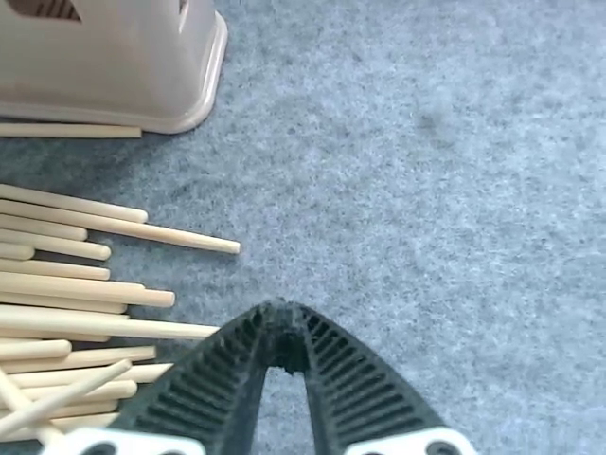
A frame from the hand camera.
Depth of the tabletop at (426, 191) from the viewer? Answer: 181 millimeters
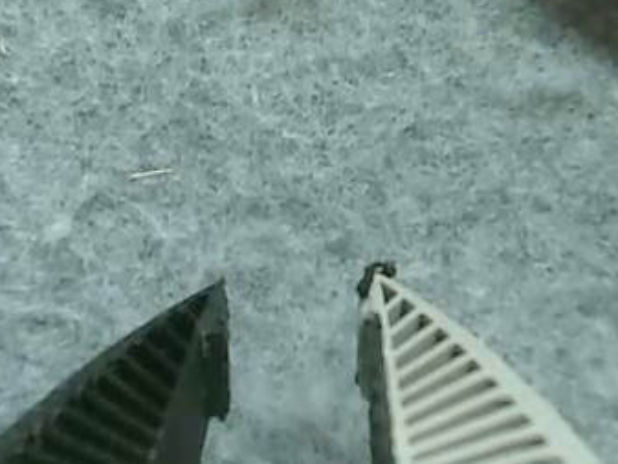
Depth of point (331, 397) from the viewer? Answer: 141 millimeters
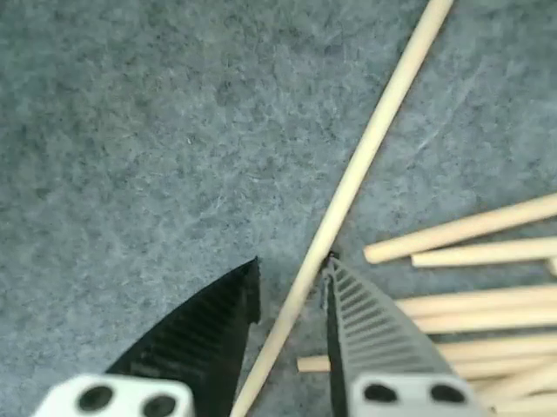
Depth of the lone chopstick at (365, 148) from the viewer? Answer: 114 millimeters
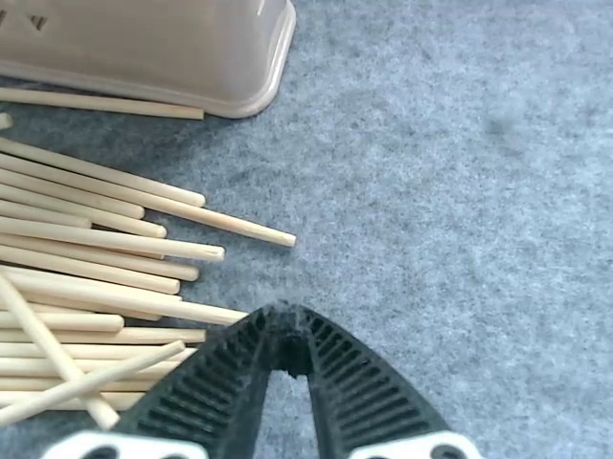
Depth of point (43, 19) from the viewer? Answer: 159 millimeters
